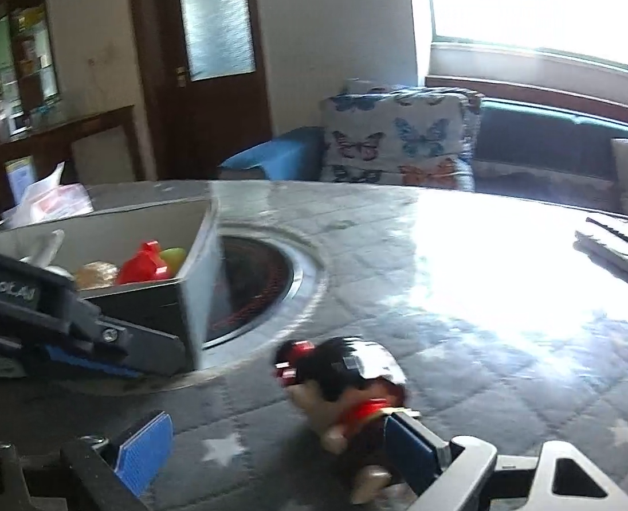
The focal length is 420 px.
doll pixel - (341, 376)
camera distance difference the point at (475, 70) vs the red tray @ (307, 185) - no red tray visible
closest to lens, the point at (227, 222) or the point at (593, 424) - the point at (593, 424)
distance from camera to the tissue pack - 551 millimetres
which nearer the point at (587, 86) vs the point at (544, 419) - the point at (544, 419)
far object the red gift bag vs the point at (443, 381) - not visible
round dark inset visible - yes
